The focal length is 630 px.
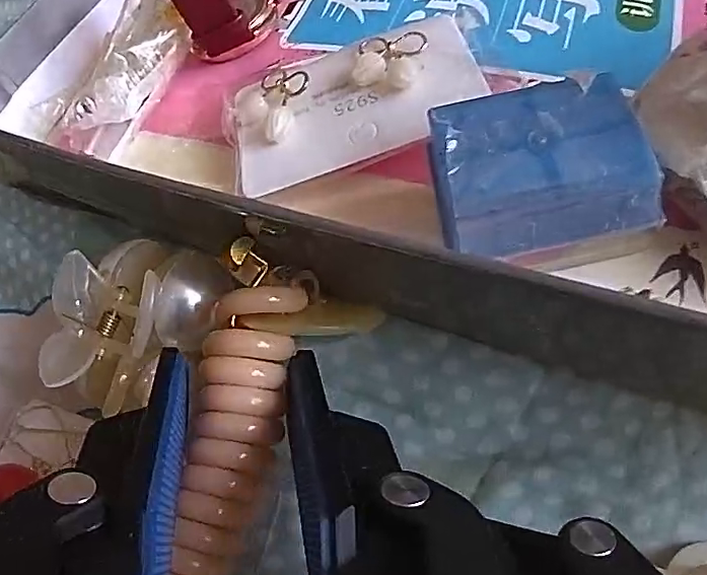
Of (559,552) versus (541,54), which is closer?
(559,552)

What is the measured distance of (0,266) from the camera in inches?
6.80

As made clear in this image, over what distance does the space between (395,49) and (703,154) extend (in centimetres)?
8.1

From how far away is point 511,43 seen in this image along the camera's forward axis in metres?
0.160

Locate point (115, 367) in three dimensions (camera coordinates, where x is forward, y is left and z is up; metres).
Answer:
(0.129, 0.052, -0.018)

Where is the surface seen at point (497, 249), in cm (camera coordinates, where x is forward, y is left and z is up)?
(11.1, -2.6, 0.6)

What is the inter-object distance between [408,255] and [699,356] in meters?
0.049

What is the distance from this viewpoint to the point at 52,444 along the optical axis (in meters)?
0.142

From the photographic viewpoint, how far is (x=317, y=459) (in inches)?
3.54

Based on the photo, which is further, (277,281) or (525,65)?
(525,65)

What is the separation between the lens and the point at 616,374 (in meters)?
0.108

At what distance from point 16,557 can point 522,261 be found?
0.098 metres

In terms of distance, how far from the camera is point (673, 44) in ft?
0.470

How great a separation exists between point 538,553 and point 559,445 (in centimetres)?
4.1

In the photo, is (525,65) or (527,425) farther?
(525,65)

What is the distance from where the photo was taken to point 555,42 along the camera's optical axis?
0.510ft

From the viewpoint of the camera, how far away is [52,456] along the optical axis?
139mm

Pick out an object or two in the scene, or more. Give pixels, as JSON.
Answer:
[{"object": "peach spiral hair tie", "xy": [231, 463]}]
